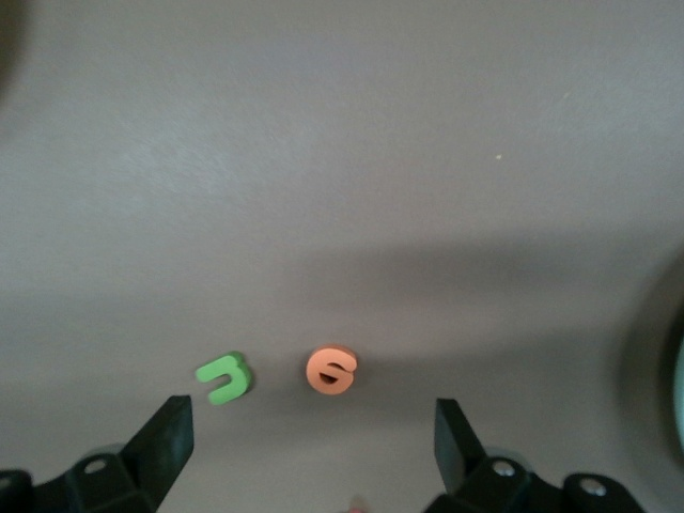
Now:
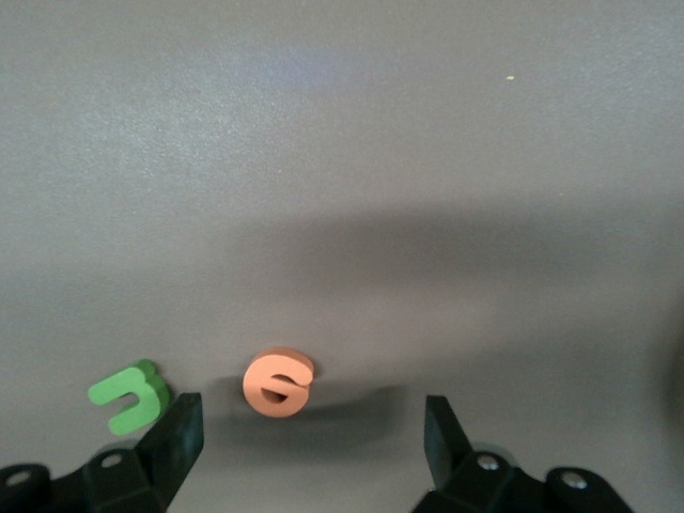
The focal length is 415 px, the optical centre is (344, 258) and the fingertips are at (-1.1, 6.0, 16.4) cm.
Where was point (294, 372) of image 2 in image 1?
[343, 361]
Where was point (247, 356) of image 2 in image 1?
[309, 349]
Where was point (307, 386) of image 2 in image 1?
[352, 372]
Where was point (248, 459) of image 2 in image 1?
[308, 425]
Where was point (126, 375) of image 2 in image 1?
[223, 361]
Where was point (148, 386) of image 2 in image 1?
[238, 369]
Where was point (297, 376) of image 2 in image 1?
[346, 364]
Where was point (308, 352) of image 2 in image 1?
[353, 347]
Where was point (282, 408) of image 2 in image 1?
[334, 388]
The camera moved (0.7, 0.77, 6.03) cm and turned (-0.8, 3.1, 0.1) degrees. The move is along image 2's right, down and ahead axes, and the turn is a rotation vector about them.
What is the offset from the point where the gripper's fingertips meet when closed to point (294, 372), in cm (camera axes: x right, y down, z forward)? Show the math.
Same point in image 1: (343, 361)
Lens distortion: small
With the camera's turn undone = (343, 361) rotated by (0.8, -3.1, -0.1) degrees = (321, 355)
Shift in x = 321 - 294 = 27 px
Pixels from centre = 321 - 344 = -23 px
Depth = (focal length * move right - pixels from centre * move ahead) / shift = (415 * 0.7 - (-23) * 6.03) / 27 = (290.5 - (-138.69)) / 27 = 429.19 / 27 = 15.9 cm
Right of the camera = (x - centre x) * depth / focal length = (294 - 344) * 15.9 / 415 = -1.9 cm
Down from the camera = (y - centre y) * depth / focal length = (372 - 258) * 15.9 / 415 = 4.4 cm
Offset = (right, down, depth) - fingertips = (-1.9, 4.4, 15.9) - (-1.1, 6.0, 16.4) = (-0.8, -1.6, -0.5) cm
Between the fingers? maybe
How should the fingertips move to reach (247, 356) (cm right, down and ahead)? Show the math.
Same point in image 1: (309, 349)
Lens distortion: small
With the camera's turn undone = (309, 349) rotated by (0.8, -3.1, -0.1) degrees = (287, 344)
Shift in x = 287 - 247 = 40 px
Pixels from centre = 287 - 344 = -57 px
Depth = (focal length * move right - pixels from centre * move ahead) / shift = (415 * 0.7 - (-57) * 6.03) / 40 = (290.5 - (-343.71)) / 40 = 634.21 / 40 = 15.9 cm
Right of the camera = (x - centre x) * depth / focal length = (247 - 344) * 15.9 / 415 = -3.7 cm
Down from the camera = (y - centre y) * depth / focal length = (356 - 258) * 15.9 / 415 = 3.8 cm
Offset = (right, down, depth) - fingertips = (-3.7, 3.8, 15.9) - (-1.1, 6.0, 16.4) = (-2.6, -2.2, -0.5) cm
Between the fingers? no
